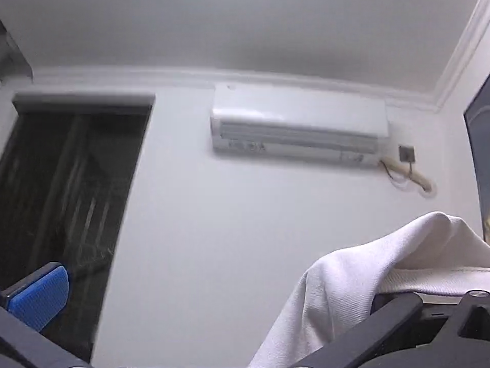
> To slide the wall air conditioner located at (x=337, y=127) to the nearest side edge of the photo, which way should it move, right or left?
right
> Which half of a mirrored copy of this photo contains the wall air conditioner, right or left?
left
